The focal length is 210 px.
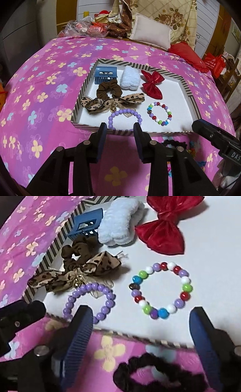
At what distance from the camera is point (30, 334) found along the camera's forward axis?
0.299 meters

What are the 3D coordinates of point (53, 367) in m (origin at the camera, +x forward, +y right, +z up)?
(0.080, -0.028, -0.031)

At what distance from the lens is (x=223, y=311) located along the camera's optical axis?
0.574 feet

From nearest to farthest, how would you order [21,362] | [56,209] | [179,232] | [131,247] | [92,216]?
[21,362] < [179,232] < [131,247] < [92,216] < [56,209]

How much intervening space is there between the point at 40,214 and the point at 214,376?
61.4cm

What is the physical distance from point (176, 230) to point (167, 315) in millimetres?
105

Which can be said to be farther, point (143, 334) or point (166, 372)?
point (143, 334)

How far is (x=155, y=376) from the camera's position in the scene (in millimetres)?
180

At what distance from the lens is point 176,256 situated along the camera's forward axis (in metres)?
0.233

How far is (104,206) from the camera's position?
35.5 cm

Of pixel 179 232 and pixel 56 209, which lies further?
pixel 56 209

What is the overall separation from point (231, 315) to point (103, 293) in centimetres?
14.9

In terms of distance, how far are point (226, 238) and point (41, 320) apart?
279mm

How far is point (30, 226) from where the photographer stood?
55.0 cm

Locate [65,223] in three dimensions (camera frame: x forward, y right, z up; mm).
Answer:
(340, -99, 120)

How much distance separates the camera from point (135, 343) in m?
0.208

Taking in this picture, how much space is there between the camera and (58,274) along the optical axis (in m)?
0.284

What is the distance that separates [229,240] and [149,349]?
0.148 m

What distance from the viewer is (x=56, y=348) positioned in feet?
0.288

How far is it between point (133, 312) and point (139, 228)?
0.353 feet

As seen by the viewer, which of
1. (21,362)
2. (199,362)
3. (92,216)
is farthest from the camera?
(92,216)

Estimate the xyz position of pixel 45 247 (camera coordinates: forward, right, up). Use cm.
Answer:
(41.9, -16.5, 9.6)
